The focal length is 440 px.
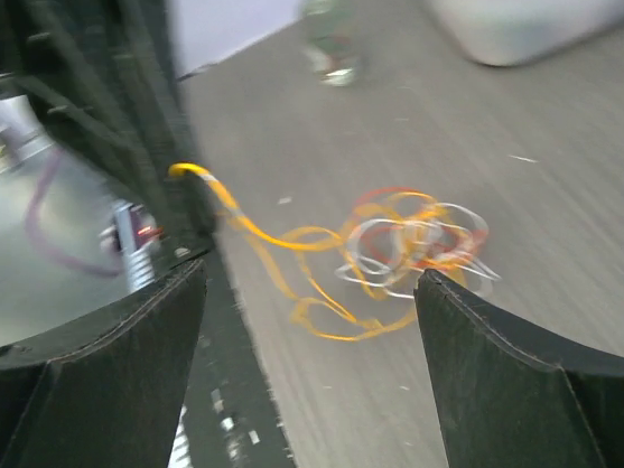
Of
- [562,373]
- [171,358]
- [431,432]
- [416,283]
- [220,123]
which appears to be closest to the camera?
[562,373]

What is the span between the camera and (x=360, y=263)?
502 millimetres

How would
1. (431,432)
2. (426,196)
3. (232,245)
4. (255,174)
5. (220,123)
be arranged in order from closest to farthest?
(431,432) → (426,196) → (232,245) → (255,174) → (220,123)

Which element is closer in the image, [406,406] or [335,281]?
[406,406]

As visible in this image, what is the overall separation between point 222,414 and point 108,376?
0.428 meters

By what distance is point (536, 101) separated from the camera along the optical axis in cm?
52.8

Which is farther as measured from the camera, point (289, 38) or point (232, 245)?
point (289, 38)

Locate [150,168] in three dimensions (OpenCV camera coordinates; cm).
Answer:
(-5.1, -2.1, 13.9)

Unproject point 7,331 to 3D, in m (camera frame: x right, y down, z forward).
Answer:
(-0.419, 0.134, 0.607)

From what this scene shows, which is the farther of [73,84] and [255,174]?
[255,174]

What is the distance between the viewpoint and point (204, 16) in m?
0.730

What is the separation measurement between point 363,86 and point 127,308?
57.4cm

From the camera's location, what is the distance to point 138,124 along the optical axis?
0.445ft

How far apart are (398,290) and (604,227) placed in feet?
0.723

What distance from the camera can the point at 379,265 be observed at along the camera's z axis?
0.495 metres

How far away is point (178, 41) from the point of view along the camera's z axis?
2.461 ft

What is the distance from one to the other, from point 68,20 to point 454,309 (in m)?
0.130

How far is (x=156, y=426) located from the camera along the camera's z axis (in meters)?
0.106

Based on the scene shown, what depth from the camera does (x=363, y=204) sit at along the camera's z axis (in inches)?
21.04

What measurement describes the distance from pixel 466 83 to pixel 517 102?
70mm

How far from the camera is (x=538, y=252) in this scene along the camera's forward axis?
451 millimetres

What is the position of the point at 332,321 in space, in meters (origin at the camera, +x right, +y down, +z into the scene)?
(0.022, 0.096, 0.482)

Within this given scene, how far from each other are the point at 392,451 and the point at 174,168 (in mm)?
371
